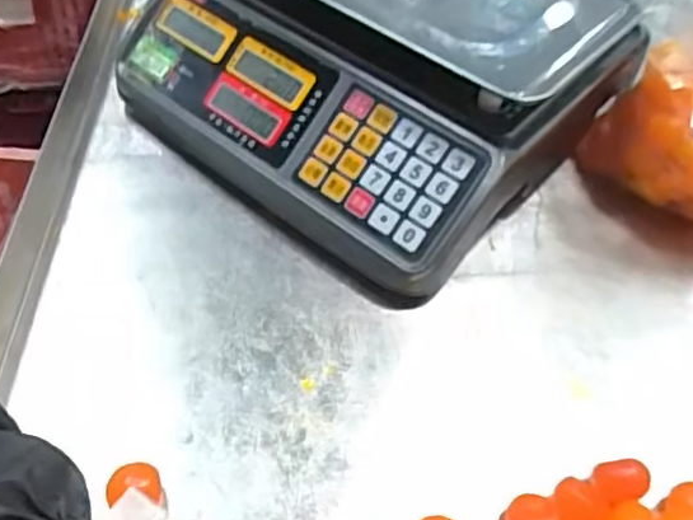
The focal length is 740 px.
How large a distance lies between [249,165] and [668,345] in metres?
0.328

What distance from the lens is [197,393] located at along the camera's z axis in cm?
46.5

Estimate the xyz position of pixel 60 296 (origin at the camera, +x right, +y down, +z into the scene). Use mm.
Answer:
(-198, 26, 504)

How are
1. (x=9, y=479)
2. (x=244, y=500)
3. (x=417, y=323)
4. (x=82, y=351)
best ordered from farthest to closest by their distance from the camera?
1. (x=417, y=323)
2. (x=82, y=351)
3. (x=244, y=500)
4. (x=9, y=479)

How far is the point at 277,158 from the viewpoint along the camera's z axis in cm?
55.2

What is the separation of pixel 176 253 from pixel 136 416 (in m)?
0.134

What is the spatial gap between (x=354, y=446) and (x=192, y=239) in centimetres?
20.0

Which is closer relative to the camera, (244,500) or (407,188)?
(244,500)

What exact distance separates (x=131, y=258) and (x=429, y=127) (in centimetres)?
23.4

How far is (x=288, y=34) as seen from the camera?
0.578 m

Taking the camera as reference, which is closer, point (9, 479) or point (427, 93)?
point (9, 479)

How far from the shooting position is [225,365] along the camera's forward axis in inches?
18.93

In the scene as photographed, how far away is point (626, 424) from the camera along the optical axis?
48.6 cm

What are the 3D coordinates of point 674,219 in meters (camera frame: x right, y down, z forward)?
(0.266, -0.034, 0.614)

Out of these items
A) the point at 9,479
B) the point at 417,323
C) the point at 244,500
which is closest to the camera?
the point at 9,479

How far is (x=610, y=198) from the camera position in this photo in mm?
627

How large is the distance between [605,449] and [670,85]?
0.260 m

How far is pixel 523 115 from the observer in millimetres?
521

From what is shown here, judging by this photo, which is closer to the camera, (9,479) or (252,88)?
(9,479)

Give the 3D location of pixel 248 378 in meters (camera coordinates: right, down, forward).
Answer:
(-0.064, 0.076, 0.477)

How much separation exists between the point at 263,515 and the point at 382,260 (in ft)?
0.619

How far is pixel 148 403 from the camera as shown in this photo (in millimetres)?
456

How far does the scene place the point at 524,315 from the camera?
538mm
